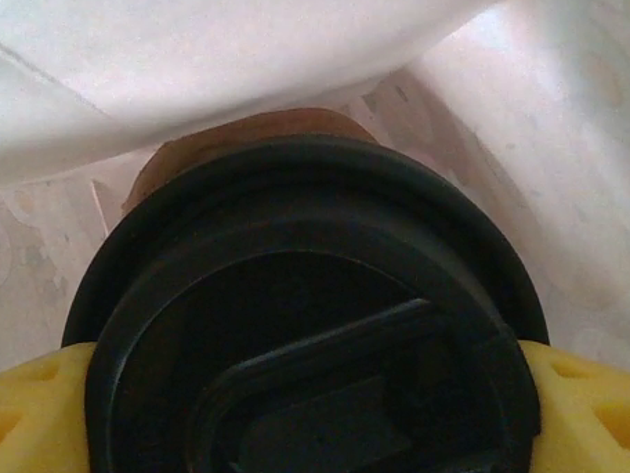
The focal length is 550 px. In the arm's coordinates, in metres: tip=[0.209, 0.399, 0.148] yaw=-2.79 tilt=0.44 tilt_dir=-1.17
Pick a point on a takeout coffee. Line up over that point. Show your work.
Takeout coffee: at (303, 303)
Where the gripper would land: (306, 375)
Gap right in the image ≈ 0.000 m
Gap up in the image ≈ 0.016 m
Image right, in the arm's axes = (cos(yaw), sin(yaw)) = (cos(-2.79), sin(-2.79)) = (-0.939, -0.344)
Image up, in the arm's axes = (-sin(yaw), cos(yaw)) = (0.344, -0.939)
Move = gap right × image right + gap up × image up = 0.000 × (-0.939, -0.344) + 0.016 × (0.344, -0.939) = (0.006, -0.015) m
Goal = tip + move = (0.209, 0.399) + (0.006, -0.015) = (0.215, 0.384) m
Length of the move = √(0.006² + (-0.015)²) = 0.016 m
Lined up already (within 0.02 m)? 0.016 < 0.02, so yes
